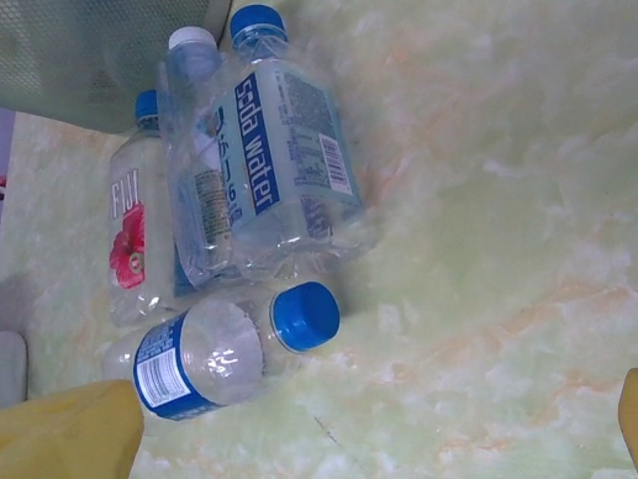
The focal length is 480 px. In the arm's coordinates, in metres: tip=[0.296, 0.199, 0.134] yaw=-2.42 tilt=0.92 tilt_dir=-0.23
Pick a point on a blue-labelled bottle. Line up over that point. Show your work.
Blue-labelled bottle: pixel (294, 200)
Spot straight below the gripper: (567, 366)
Offset right in the image ≈ -0.092 m
Offset up in the image ≈ 0.073 m
Image right, in the arm's axes = (cos(yaw), sin(yaw)) = (cos(-2.42), sin(-2.42)) = (-0.751, -0.661)
Image up, in the arm's axes = (-sin(yaw), cos(yaw)) = (0.661, -0.751)
Move = offset right · image right + offset up · image up = -0.092 · (-0.751, -0.661) + 0.073 · (0.661, -0.751) = (0.117, 0.006) m
Target = tip + move = (0.296, 0.199) + (0.117, 0.006) = (0.413, 0.205) m
Distance to move = √(0.117² + 0.006²) = 0.117 m
Lined up before the move (within 0.02 m)? 0.117 ≥ 0.02, so no
